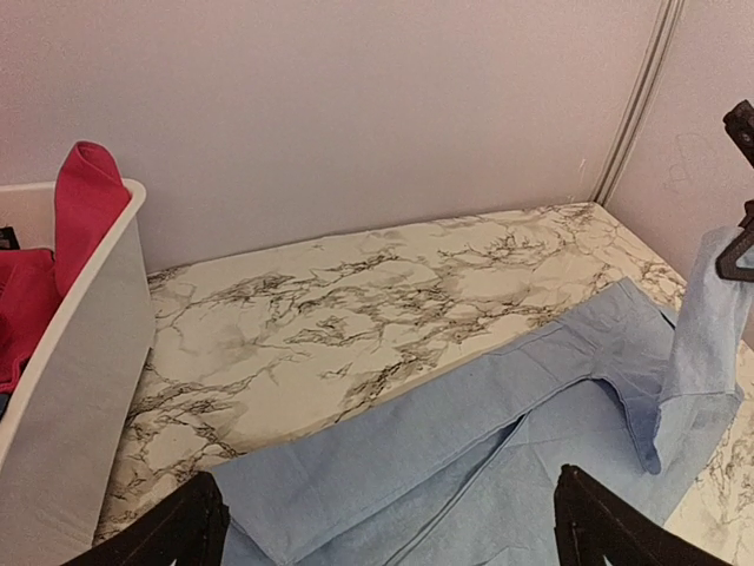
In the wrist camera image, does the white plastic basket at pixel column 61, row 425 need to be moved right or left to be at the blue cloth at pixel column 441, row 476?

Right.

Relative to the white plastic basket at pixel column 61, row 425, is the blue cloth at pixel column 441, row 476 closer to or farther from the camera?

Farther.

